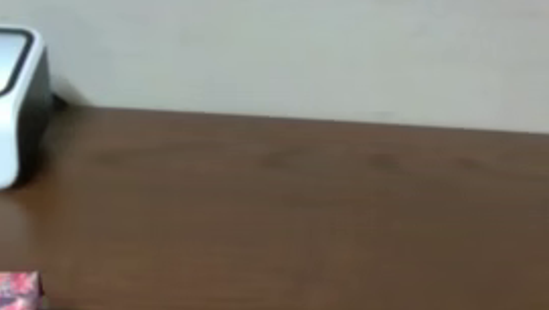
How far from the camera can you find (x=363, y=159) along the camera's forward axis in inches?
21.41

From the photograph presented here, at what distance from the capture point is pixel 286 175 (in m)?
0.511

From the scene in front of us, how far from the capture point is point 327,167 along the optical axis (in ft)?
1.724

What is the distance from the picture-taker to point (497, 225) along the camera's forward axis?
0.459 meters

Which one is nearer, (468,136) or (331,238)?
(331,238)

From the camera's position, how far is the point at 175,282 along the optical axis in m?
0.383

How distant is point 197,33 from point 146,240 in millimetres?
228

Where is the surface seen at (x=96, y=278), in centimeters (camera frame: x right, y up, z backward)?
(-10.6, -7.3, -38.3)

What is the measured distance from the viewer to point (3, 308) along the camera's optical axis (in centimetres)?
27.5

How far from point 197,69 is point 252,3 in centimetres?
7.7

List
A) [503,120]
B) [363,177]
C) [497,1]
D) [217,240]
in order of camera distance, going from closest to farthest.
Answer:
[217,240]
[363,177]
[497,1]
[503,120]

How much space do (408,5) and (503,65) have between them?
10.2 cm

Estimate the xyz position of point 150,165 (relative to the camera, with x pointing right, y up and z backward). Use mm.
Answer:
(-97, -9, -514)

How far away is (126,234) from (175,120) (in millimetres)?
184

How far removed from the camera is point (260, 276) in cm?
39.4

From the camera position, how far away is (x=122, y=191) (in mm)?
476

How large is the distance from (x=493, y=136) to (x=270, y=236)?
0.872 feet

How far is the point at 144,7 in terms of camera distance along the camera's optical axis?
0.573 metres

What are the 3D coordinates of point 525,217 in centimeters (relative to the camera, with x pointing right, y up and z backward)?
(18.1, -4.6, -47.3)

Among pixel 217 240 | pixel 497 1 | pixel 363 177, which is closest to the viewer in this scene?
pixel 217 240

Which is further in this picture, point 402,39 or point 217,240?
point 402,39
